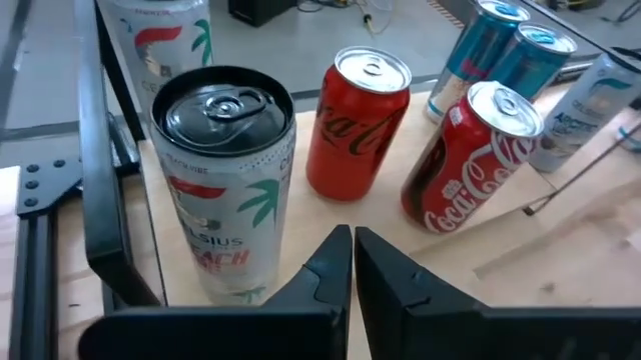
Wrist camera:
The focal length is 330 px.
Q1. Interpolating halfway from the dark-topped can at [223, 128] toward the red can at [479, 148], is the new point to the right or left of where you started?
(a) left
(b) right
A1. b

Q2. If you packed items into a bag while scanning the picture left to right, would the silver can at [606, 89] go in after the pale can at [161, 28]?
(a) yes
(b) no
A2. a

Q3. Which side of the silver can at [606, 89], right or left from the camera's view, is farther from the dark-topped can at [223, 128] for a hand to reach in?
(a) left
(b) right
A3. b

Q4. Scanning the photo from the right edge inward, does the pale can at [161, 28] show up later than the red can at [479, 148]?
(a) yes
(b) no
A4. a

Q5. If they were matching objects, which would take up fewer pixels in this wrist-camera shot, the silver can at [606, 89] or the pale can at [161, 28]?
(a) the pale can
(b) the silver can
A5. b

